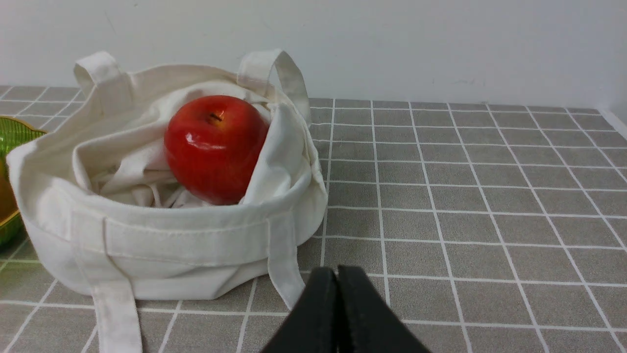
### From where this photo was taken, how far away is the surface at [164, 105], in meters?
0.361 meters

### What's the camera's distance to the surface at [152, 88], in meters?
0.358 meters

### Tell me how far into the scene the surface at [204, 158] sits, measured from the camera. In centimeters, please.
30.9 centimeters

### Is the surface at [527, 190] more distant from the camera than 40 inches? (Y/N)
N

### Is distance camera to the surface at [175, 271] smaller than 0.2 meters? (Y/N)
N

